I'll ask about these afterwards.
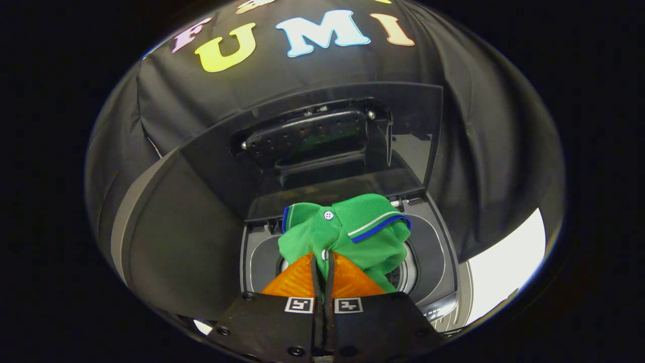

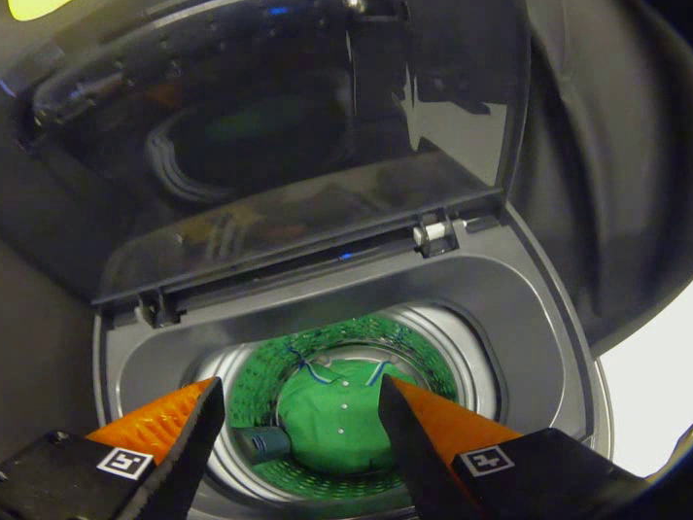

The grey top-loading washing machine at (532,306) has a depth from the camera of 19.9 cm.
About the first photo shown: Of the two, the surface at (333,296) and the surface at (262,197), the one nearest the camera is the surface at (333,296).
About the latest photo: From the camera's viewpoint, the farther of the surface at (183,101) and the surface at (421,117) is the surface at (421,117).
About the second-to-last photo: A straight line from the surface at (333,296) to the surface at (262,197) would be 23.2 cm long.
